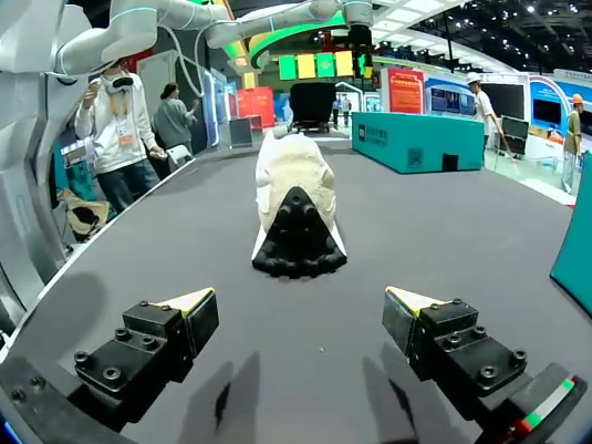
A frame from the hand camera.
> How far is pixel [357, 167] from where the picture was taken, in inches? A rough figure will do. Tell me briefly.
In this image, the depth of pixel [357, 167] is roughly 22 in.
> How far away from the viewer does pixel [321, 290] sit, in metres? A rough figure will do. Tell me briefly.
The distance from the camera to pixel [321, 290] is 0.20 m.
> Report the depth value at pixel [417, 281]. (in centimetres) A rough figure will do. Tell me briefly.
The distance between the lens and pixel [417, 281] is 19 cm.
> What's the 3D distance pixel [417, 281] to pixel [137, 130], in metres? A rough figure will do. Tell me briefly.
A straight line from pixel [417, 281] to pixel [137, 130] would be 1.59 m long.
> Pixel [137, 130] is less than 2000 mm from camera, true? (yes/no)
yes
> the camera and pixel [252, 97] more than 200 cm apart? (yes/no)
yes
